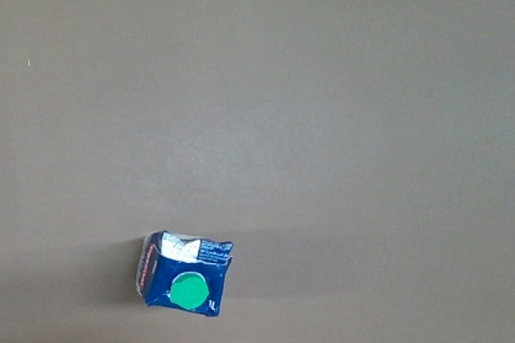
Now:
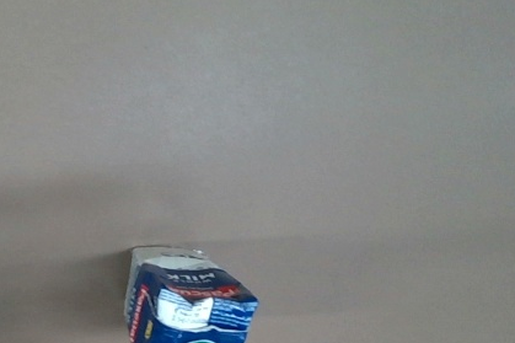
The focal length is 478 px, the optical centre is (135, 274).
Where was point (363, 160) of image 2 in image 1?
[326, 171]
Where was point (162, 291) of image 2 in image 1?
[165, 234]
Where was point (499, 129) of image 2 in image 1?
[433, 149]
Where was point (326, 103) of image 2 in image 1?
[295, 127]
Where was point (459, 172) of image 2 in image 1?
[404, 182]
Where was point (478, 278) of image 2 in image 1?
[427, 269]
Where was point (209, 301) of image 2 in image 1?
[197, 242]
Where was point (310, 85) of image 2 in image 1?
[282, 113]
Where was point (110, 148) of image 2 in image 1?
[128, 157]
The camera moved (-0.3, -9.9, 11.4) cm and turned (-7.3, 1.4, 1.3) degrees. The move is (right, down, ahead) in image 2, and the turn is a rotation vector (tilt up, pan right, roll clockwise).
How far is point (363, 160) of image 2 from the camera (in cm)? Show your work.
Match in image 1: (326, 171)
Lens distortion: small
Without the rotation = (326, 171) rotated by (7.3, -1.4, -1.3) degrees = (316, 102)
Shift in y = 102 - 160 = -58 px
Pixels from centre = 102 - 274 = -172 px
Depth = (focal length * move down - pixels from centre * move ahead) / shift = (478 * (-9.9) - (-172) * 11.4) / (-58) = (-4732.2 - (-1960.8)) / (-58) = -2771.4 / (-58) = 47.8 cm
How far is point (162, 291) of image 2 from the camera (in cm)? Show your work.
Match in image 1: (165, 234)
Lens distortion: small
Without the rotation = (165, 234) rotated by (7.3, -1.4, -1.3) degrees = (152, 171)
Shift in y = 171 - 291 = -120 px
Pixels from centre = 171 - 274 = -103 px
Depth = (focal length * move down - pixels from centre * move ahead) / shift = (478 * (-9.9) - (-103) * 11.4) / (-120) = (-4732.2 - (-1174.2)) / (-120) = -3558 / (-120) = 29.6 cm
